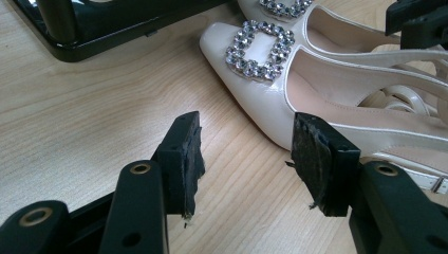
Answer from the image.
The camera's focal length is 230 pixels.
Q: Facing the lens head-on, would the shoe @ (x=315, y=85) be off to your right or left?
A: left
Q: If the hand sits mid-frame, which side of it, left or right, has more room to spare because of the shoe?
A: left
